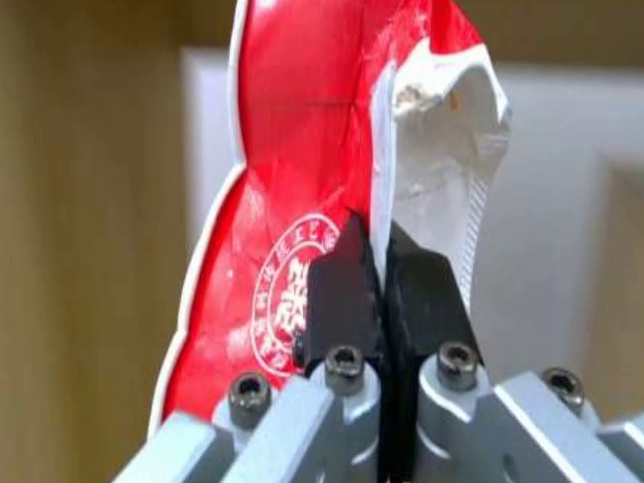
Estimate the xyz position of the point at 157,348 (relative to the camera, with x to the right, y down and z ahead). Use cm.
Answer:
(-29.9, 14.6, 86.6)

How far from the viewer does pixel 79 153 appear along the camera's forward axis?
67.0 centimetres

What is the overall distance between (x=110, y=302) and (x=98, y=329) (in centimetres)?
3.7

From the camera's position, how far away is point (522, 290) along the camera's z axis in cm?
86.3

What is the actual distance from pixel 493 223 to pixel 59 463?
2.542 feet

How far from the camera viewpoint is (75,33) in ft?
2.110

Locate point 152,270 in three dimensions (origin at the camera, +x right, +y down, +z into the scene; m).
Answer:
(-0.296, 0.038, 0.835)

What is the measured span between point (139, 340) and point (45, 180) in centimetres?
27.6

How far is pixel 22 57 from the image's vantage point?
1.904 ft

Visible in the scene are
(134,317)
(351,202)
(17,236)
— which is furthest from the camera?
(134,317)

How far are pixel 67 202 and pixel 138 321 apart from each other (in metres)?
0.211

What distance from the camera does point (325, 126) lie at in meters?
0.167

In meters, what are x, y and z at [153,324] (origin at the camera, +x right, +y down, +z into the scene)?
(-0.302, 0.111, 0.855)

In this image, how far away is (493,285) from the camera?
0.896m

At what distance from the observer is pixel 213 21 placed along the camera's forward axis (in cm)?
77.1

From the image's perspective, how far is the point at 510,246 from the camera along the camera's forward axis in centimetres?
86.4

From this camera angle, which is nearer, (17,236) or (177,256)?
(17,236)

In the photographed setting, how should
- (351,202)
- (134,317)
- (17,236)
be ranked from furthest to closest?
1. (134,317)
2. (17,236)
3. (351,202)

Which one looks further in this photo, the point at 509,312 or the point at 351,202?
the point at 509,312

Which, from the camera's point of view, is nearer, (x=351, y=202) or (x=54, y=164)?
(x=351, y=202)

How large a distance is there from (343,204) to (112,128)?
655 millimetres

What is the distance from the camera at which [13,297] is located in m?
0.605

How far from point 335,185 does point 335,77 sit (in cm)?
2.7
